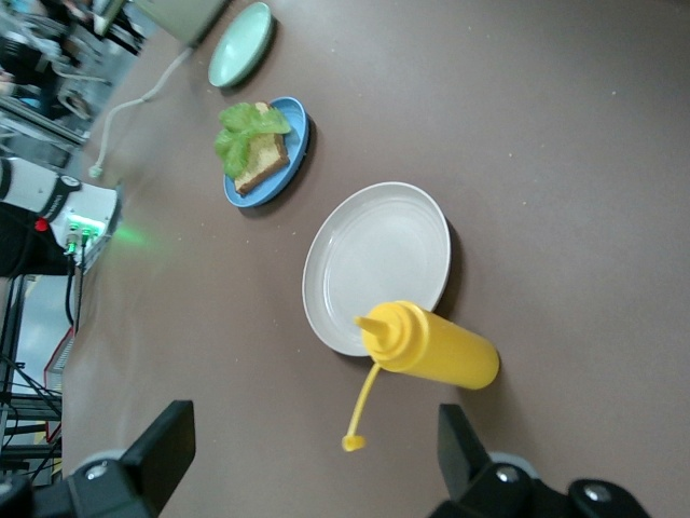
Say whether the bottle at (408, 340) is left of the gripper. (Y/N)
N
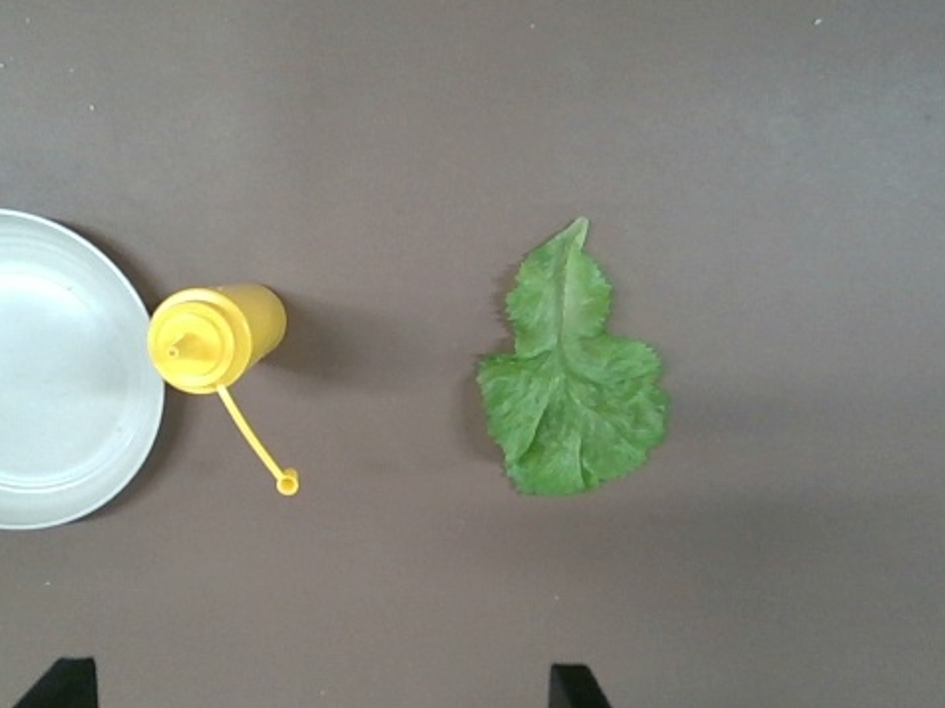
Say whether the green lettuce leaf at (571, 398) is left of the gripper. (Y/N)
N
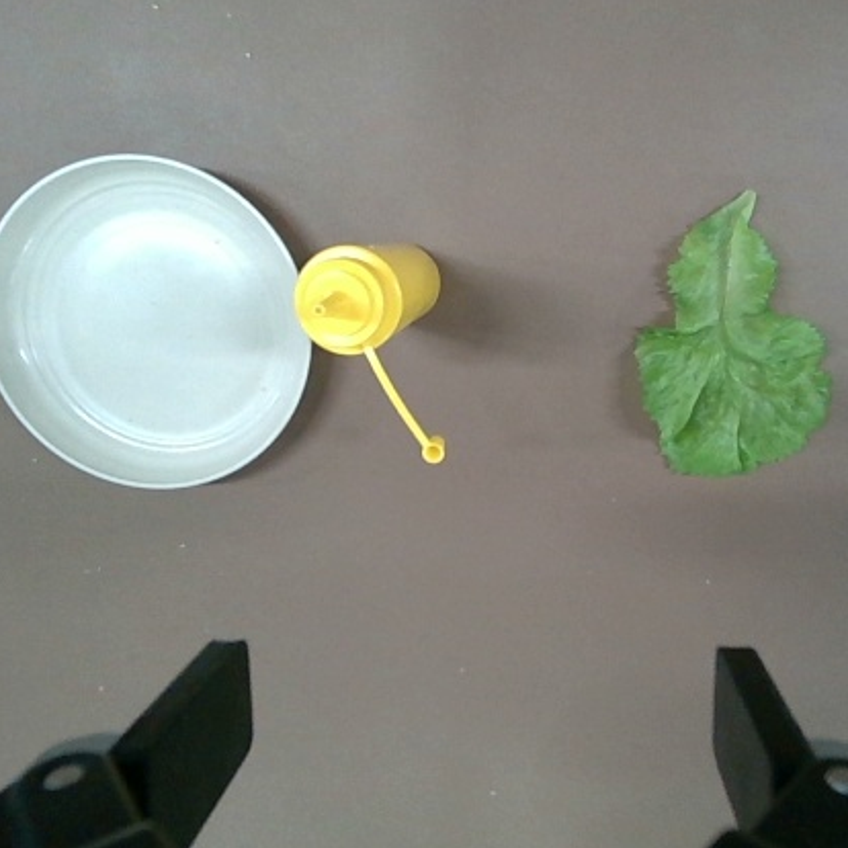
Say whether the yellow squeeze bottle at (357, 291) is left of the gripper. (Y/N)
Y
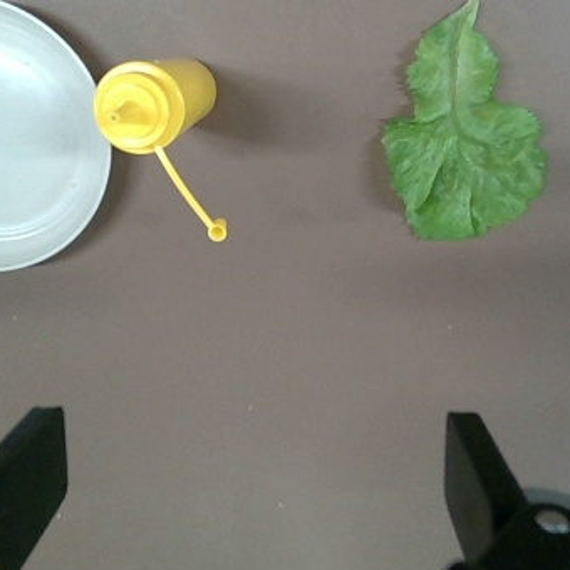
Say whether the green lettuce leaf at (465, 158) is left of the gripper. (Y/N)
N
